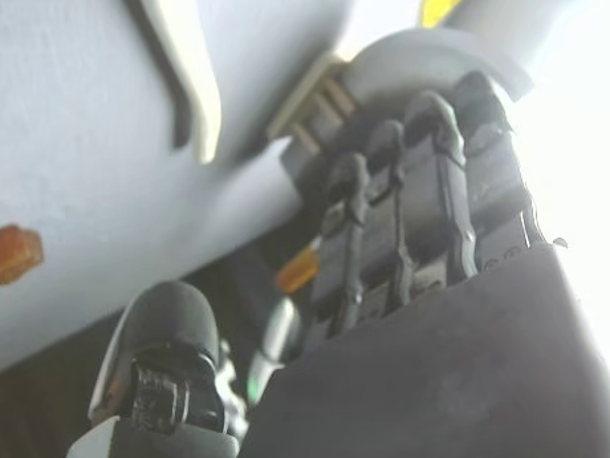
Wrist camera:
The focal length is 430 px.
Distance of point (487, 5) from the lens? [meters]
0.416 meters
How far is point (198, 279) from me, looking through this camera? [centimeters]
77.3 centimeters
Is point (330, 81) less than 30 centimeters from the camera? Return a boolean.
False
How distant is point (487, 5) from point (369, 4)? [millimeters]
156 millimeters
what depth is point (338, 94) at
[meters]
0.366 meters
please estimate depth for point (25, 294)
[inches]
17.9 inches
